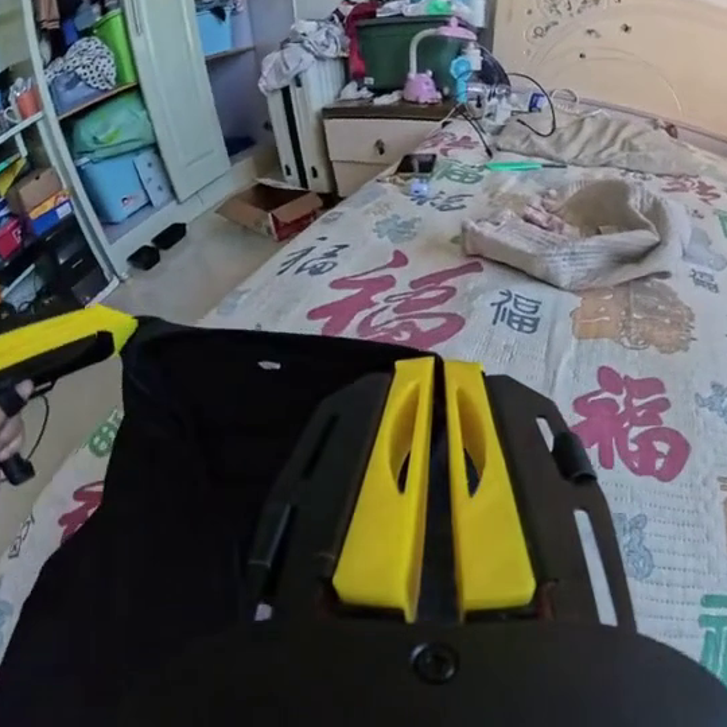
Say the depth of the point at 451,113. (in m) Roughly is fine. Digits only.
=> 1.0
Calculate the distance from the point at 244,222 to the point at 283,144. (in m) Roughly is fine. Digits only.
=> 0.4
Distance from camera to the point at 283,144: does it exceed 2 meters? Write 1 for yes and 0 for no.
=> 0
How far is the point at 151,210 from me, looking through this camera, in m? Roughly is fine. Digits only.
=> 1.7
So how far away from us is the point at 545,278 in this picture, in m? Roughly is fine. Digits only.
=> 0.4
